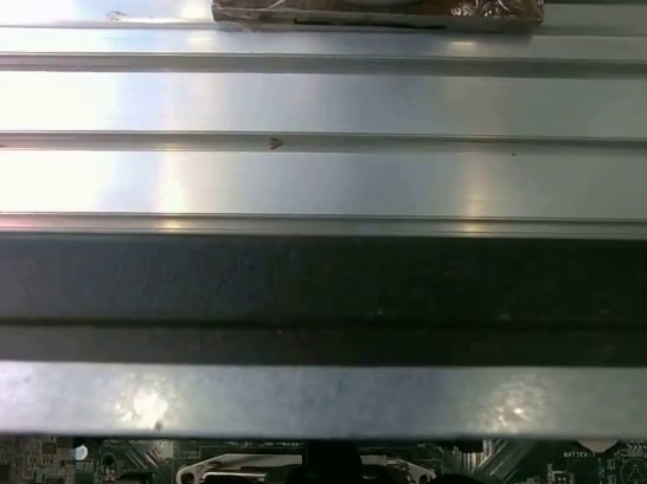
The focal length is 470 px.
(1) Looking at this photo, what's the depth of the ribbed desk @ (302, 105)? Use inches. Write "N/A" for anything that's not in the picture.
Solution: 9.2 in.
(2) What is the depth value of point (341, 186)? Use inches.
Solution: 9.0 in.
